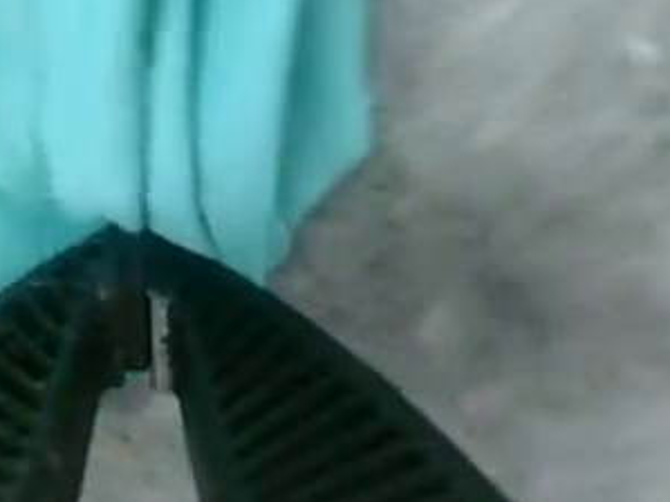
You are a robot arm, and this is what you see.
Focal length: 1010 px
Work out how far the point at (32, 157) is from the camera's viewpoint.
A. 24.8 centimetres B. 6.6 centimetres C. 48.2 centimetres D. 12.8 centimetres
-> D. 12.8 centimetres
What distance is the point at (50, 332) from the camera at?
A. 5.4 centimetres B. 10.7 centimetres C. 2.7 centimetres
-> B. 10.7 centimetres
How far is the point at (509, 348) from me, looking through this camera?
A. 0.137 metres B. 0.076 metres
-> A. 0.137 metres
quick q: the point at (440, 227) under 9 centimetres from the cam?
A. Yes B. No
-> B. No
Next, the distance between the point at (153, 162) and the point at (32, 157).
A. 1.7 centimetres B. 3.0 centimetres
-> A. 1.7 centimetres
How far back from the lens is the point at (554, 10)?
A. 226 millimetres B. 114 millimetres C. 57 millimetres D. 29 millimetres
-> B. 114 millimetres
